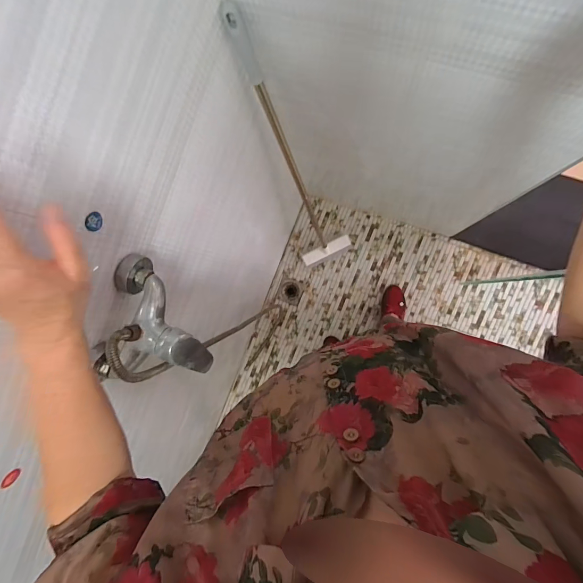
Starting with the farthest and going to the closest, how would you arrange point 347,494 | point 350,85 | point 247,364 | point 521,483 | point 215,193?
point 247,364 > point 350,85 > point 215,193 > point 347,494 > point 521,483

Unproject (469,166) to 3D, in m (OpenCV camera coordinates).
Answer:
(0.611, -0.430, 1.146)

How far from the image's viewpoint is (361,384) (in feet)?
1.032

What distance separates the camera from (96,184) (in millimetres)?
396

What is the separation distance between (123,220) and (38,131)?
0.522 feet

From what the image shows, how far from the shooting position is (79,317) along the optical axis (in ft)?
1.026

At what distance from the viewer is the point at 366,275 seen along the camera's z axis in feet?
4.407

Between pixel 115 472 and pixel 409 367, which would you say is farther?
pixel 115 472

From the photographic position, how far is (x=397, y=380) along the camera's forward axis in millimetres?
304

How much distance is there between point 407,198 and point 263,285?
65.8 cm

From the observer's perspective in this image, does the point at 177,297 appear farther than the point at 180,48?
Yes

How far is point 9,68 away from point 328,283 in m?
1.180

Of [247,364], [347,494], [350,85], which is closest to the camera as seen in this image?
[347,494]

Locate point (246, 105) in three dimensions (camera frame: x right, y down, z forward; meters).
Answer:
(-0.090, -0.375, 0.671)

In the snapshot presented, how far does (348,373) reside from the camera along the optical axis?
0.338 metres

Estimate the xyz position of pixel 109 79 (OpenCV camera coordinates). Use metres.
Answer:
(-0.197, -0.229, 0.361)

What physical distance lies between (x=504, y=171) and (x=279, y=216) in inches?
29.83

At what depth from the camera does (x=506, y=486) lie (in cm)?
19.5

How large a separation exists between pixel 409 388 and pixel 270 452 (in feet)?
0.452

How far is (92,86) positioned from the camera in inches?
13.56

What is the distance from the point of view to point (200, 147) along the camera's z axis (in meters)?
0.569

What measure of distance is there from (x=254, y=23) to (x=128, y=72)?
0.253m
